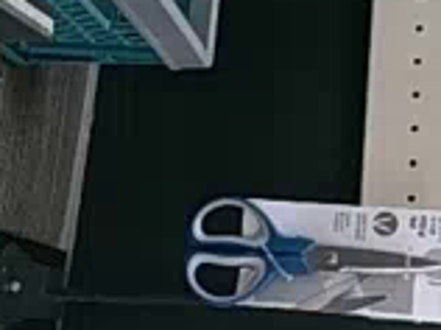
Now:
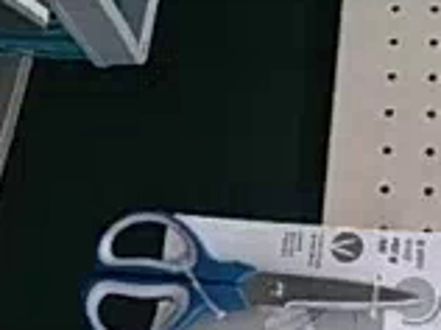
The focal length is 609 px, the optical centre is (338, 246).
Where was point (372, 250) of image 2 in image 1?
[405, 226]
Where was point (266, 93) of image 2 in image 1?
[308, 74]
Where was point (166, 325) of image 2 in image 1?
[248, 287]
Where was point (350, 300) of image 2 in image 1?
[388, 267]
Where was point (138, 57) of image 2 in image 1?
[205, 60]
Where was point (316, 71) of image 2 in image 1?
[351, 52]
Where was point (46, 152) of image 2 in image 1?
[123, 130]
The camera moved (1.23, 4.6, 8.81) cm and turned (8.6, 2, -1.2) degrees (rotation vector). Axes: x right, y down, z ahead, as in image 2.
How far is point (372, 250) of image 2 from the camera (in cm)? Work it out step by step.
Same point in image 1: (405, 226)
Lens distortion: small
With the camera's turn undone = (405, 226) rotated by (-8.6, -2, 1.2) degrees = (383, 319)
Parallax in y = 319 - 250 = 69 px
Pixels from centre = 319 - 246 = 73 px
Depth = (focal length * move down - pixels from centre * move ahead) / parallax = (609 * 4.6 - 73 * 8.81) / 69 = (2801.4 - 643.13) / 69 = 2158.27 / 69 = 31.3 cm
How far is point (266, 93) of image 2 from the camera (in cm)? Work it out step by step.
Same point in image 1: (308, 74)
Lens distortion: small
With the camera's turn undone = (308, 74) rotated by (-8.6, -2, 1.2) degrees = (290, 168)
Parallax in y = 168 - 93 = 75 px
Pixels from centre = 168 - 246 = -78 px
Depth = (focal length * move down - pixels from centre * move ahead) / parallax = (609 * 4.6 - (-78) * 8.81) / 75 = (2801.4 - (-687.18)) / 75 = 3488.58 / 75 = 46.5 cm
